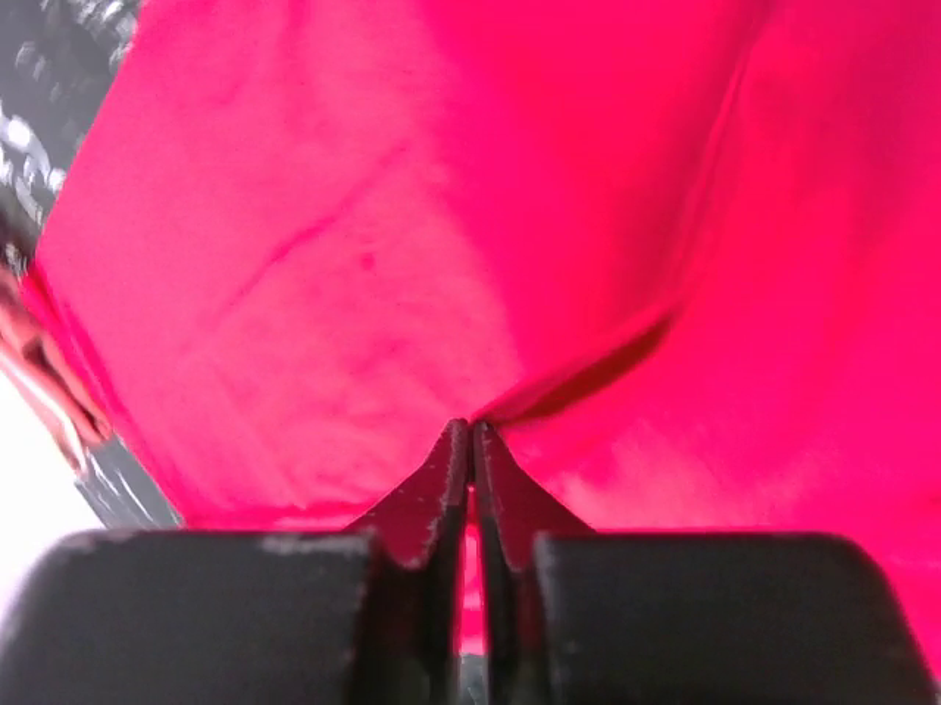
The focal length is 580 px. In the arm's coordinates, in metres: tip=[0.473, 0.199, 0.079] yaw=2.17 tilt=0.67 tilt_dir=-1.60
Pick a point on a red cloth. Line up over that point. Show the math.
Red cloth: at (347, 219)
Going straight down, the gripper lands at: (574, 338)
Error right in the picture: about -0.098 m
Error up in the picture: about 0.028 m
Picture right, in the arm's axes = (cos(yaw), sin(yaw)) = (cos(2.17), sin(2.17)) = (-0.564, 0.826)
Picture up, in the arm's axes = (-sin(yaw), cos(yaw)) = (-0.826, -0.564)
Move = error right * picture right + error up * picture up = -0.098 * (-0.564, 0.826) + 0.028 * (-0.826, -0.564) = (0.032, -0.097) m
New position = tip + move = (0.473, 0.199) + (0.032, -0.097) = (0.505, 0.102) m
Distance to move = sqrt(0.032^2 + (-0.097)^2) = 0.102 m
Lined up to begin with (within 0.02 m)? 0.102 >= 0.02, so no
